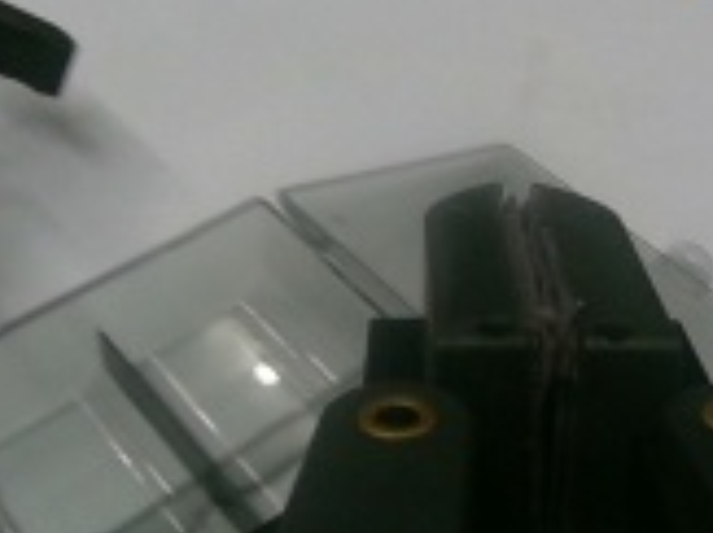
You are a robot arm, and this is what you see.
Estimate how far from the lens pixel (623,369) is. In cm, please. It's 7.7cm away.
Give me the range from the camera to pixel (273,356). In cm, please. The depth is 31.4cm.
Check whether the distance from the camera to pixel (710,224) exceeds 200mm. Yes.
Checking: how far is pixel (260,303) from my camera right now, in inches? I'd say 12.9in.
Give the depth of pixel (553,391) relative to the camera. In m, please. It's roughly 0.079m from the lens.
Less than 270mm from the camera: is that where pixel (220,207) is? No.
